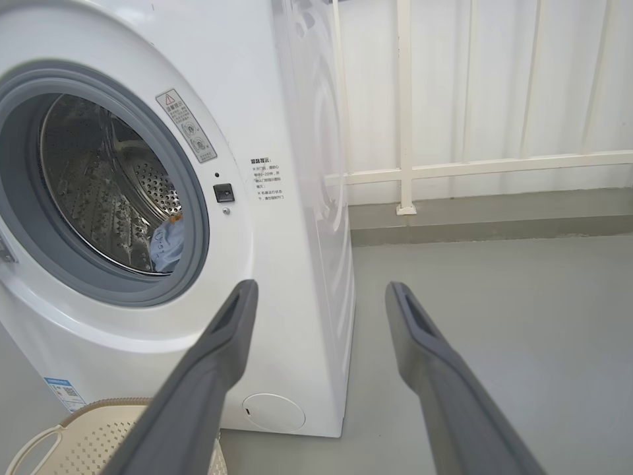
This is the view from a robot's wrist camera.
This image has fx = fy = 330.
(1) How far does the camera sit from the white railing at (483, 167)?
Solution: It's roughly 40.3 in from the lens.
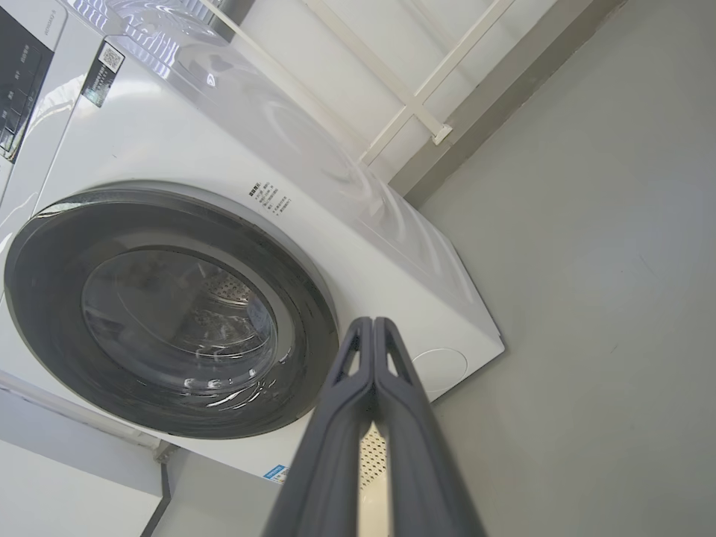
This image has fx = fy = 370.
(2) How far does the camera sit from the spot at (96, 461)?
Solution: It's roughly 57.0 in from the lens.
